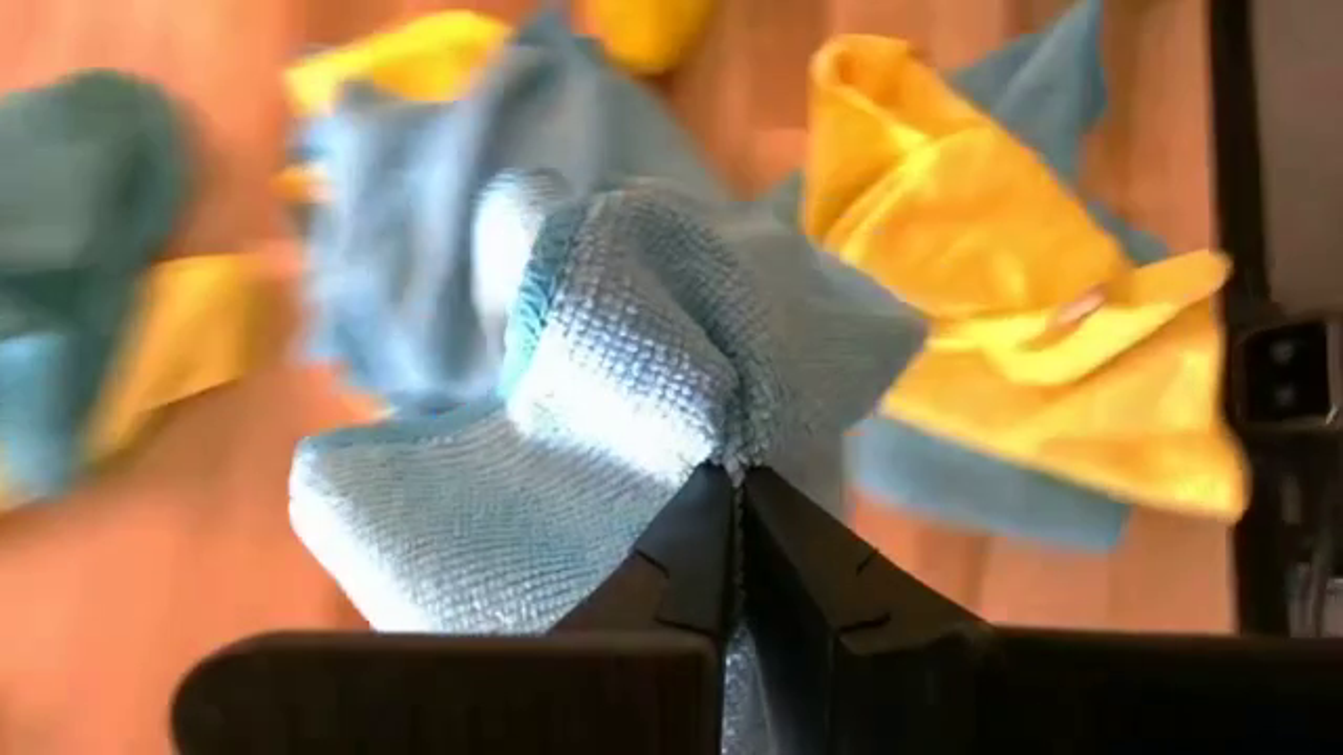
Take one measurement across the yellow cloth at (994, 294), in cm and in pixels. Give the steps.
Actual size: about 21.6 cm
Edge pixels: (806, 169), (1242, 460)
Size in pixels = sqrt((1242 - 806)^2 + (460 - 169)^2) = 524 px
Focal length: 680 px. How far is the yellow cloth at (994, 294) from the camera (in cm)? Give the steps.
Distance = focal length * actual size / size in pixels = 680 * 21.6 / 524 = 28.0 cm
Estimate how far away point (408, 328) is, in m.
0.273
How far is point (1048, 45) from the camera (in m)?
0.325
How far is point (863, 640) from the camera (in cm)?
5.7
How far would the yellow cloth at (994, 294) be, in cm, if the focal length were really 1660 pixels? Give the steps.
Distance = focal length * actual size / size in pixels = 1660 * 21.6 / 524 = 68.4 cm
